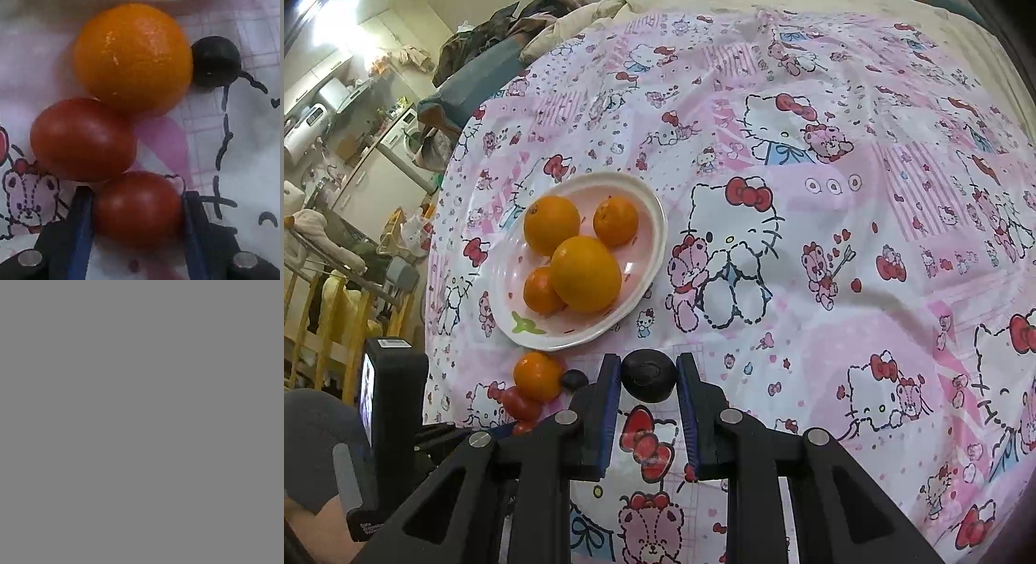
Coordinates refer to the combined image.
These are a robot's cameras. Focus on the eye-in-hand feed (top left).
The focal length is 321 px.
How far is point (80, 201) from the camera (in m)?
0.107
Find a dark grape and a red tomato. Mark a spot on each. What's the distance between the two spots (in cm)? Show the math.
Dark grape: at (216, 62), depth: about 11.8 cm
Red tomato: at (138, 209), depth: about 10.3 cm
Offset in the image plane: about 6.0 cm
Depth offset = 11.8 - 10.3 = 1.5 cm
Straight-line distance = sqrt(offset in the image plane^2 + depth offset^2) = sqrt(6.0^2 + 1.5^2) = 6.2 cm
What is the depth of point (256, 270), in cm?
7.2
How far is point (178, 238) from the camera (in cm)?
11.9
